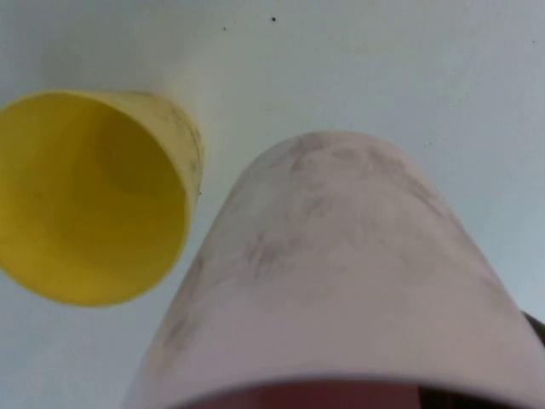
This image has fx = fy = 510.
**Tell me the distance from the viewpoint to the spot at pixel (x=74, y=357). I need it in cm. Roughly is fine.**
34

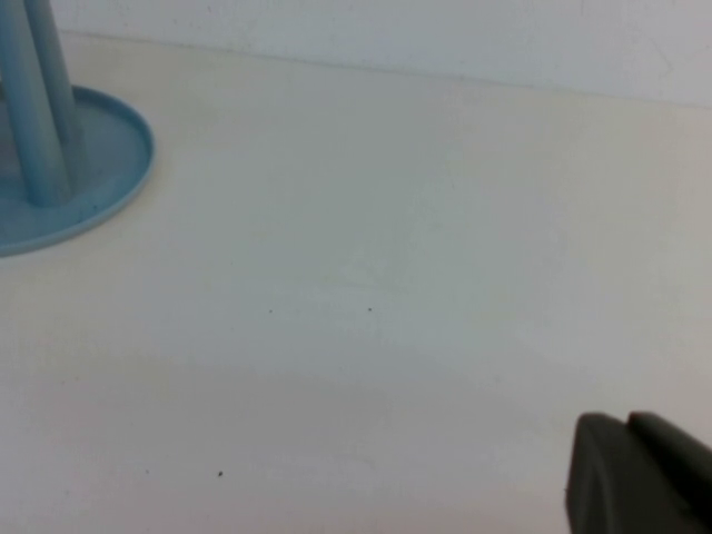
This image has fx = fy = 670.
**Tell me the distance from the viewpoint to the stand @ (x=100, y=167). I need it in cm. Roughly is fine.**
43

